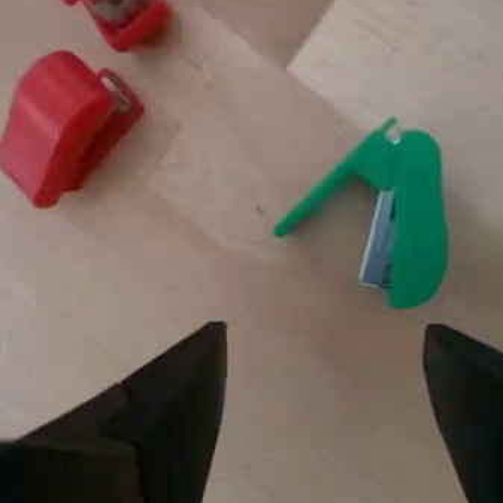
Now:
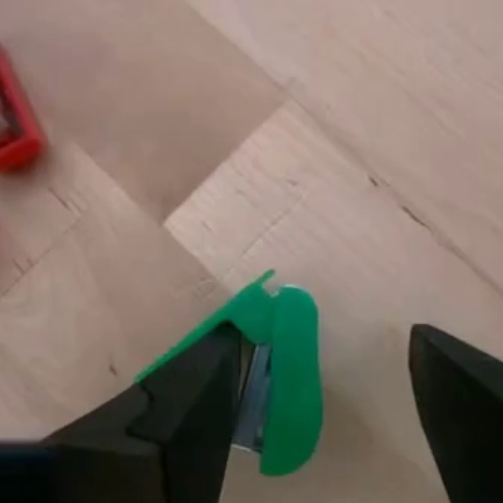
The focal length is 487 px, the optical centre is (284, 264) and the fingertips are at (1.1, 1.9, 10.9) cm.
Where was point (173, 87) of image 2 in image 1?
out of view
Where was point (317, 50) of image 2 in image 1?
out of view
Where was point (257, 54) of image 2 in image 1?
out of view
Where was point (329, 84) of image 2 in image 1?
out of view
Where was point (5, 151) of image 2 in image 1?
[139, 21]
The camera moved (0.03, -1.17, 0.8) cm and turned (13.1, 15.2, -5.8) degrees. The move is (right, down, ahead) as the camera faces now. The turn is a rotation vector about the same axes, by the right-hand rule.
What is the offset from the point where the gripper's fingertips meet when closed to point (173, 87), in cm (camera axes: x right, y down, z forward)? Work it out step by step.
In image 1: out of view, so can't triangulate
Depth by eye ≈ 11.8 cm
Right of the camera = (x - centre x) × depth / focal length = (173 - 284) × 11.8 / 487 = -2.7 cm
Down from the camera = (y - centre y) × depth / focal length = (87 - 264) × 11.8 / 487 = -4.3 cm
Offset = (right, down, depth) - fingertips = (-2.7, -4.3, 11.8) - (1.1, 1.9, 10.9) = (-3.8, -6.2, 0.9) cm
Would the fingertips close on that exact spot? no
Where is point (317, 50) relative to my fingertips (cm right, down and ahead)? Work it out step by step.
In image 1: out of view, so can't triangulate
Depth by eye ≈ 12.1 cm
Right of the camera = (x - centre x) × depth / focal length = (317 - 284) × 12.1 / 487 = 0.8 cm
Down from the camera = (y - centre y) × depth / focal length = (50 - 264) × 12.1 / 487 = -5.3 cm
Offset = (right, down, depth) - fingertips = (0.8, -5.3, 12.1) - (1.1, 1.9, 10.9) = (-0.3, -7.2, 1.2) cm
Would the fingertips close on that exact spot? no
